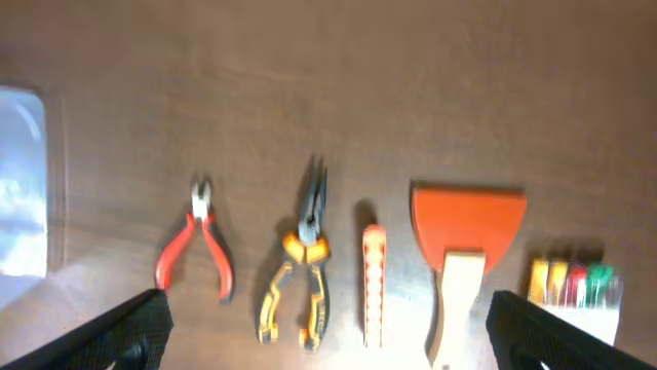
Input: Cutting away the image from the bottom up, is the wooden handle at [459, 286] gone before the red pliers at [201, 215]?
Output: yes
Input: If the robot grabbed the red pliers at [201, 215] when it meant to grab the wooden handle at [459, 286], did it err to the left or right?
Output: left
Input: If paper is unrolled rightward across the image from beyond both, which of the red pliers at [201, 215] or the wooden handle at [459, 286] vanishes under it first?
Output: the red pliers
